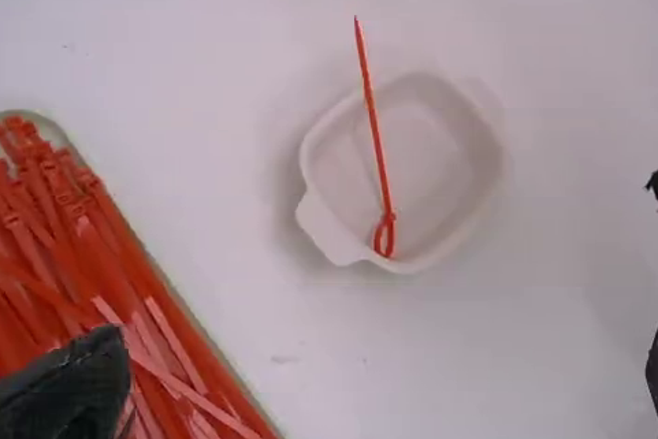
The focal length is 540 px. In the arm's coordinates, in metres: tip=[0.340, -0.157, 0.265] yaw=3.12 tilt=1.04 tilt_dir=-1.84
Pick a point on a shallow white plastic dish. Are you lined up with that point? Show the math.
Shallow white plastic dish: pixel (445, 151)
Spot straight below the gripper: (209, 436)
Offset right in the image ~ 0.180 m
Offset up in the image ~ 0.247 m
Image right, in the arm's axes = (cos(yaw), sin(yaw)) = (cos(3.12), sin(3.12)) = (-1.000, 0.022)
Image up, in the arm's axes = (-sin(yaw), cos(yaw)) = (-0.022, -1.000)
Move = offset right * image right + offset up * image up = 0.180 * (-1.000, 0.022) + 0.247 * (-0.022, -1.000) = (-0.185, -0.243) m
New position = tip + move = (0.340, -0.157) + (-0.185, -0.243) = (0.155, -0.400) m
Length of the move = sqrt((-0.185)**2 + (-0.243)**2) = 0.305 m
Lined up (within 0.02 m)? 0.305 >= 0.02, so no
